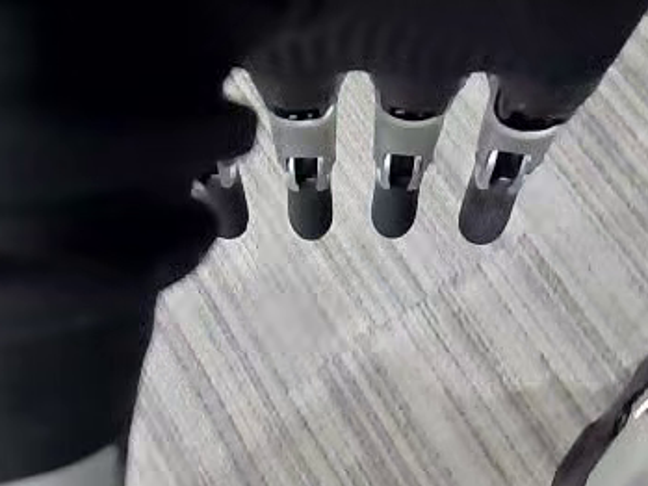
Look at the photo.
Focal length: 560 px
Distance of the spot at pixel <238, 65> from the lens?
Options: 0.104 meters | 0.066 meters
0.066 meters

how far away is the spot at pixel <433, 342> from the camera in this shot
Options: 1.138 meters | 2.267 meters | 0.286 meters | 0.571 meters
0.571 meters

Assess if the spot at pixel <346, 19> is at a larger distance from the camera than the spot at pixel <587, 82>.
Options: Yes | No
No

